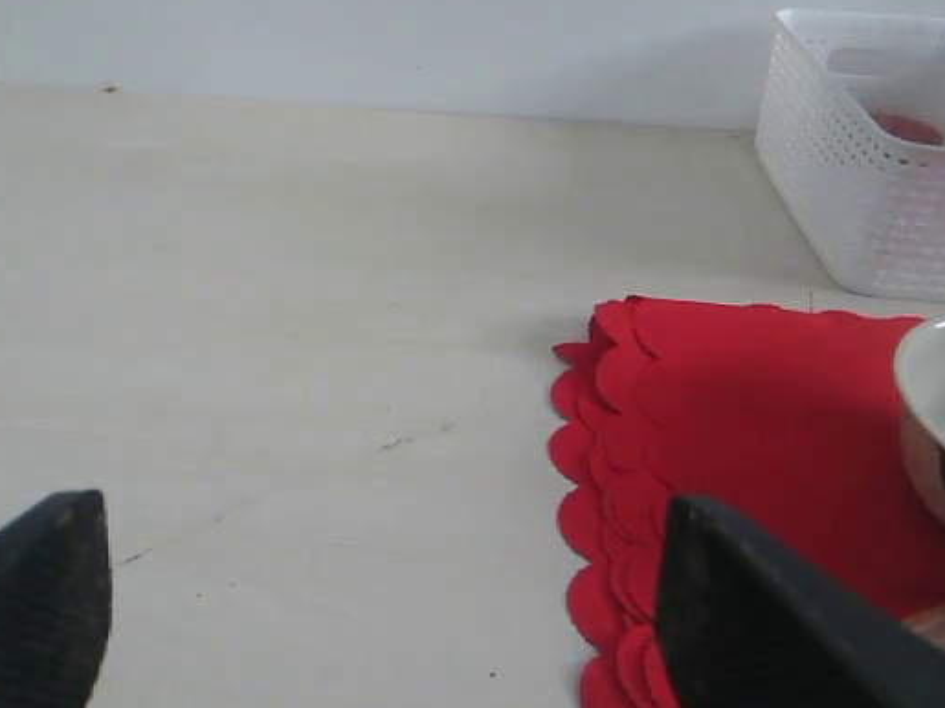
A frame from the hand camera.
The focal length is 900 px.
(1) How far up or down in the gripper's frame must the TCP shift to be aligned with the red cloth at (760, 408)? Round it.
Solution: 3 in down.
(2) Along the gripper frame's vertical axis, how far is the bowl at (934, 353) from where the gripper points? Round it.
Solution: 2 in down.
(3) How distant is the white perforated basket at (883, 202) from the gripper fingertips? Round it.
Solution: Approx. 15 in.
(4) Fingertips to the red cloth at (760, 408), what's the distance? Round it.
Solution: Approx. 11 in.
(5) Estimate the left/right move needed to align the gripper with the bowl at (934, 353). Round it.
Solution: 8 in right.
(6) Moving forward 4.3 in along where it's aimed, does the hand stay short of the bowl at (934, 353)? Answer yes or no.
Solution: Yes.
